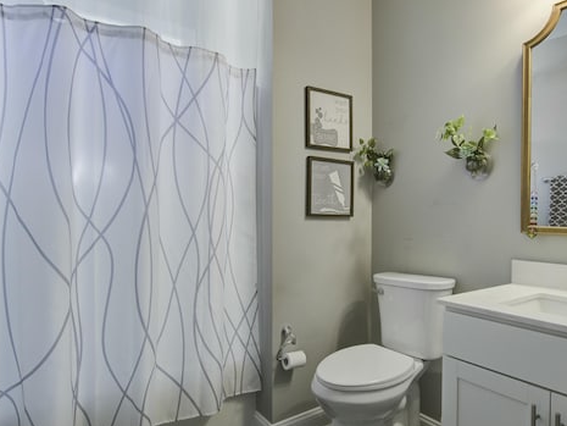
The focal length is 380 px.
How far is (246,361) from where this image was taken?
1.85m

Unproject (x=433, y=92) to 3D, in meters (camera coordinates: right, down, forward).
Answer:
(0.77, -0.62, 1.89)

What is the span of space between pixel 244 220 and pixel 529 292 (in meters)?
1.24

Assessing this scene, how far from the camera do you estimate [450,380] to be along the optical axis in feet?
4.16

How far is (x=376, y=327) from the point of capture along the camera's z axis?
221 centimetres

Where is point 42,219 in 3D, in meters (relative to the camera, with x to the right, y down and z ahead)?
(-0.80, 0.02, 1.31)

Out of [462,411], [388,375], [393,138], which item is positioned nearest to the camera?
[462,411]

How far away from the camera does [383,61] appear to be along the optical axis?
2.16 m

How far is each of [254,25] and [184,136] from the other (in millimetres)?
722

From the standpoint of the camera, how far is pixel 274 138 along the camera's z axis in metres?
1.86

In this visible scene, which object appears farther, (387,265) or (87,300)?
(387,265)

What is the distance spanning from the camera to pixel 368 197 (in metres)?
2.22

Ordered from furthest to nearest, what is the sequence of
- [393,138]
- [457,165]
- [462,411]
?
[393,138] → [457,165] → [462,411]

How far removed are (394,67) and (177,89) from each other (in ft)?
3.98

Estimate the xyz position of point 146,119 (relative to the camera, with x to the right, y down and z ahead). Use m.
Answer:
(-0.53, -0.37, 1.50)

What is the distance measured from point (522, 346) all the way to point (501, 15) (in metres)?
1.40

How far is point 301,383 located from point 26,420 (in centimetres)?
116

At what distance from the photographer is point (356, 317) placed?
7.11ft

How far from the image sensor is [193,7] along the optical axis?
1651 mm

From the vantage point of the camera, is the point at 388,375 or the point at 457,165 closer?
the point at 388,375

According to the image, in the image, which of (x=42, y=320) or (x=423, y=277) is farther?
(x=423, y=277)

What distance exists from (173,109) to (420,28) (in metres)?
1.34

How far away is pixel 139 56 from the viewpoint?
4.90 ft
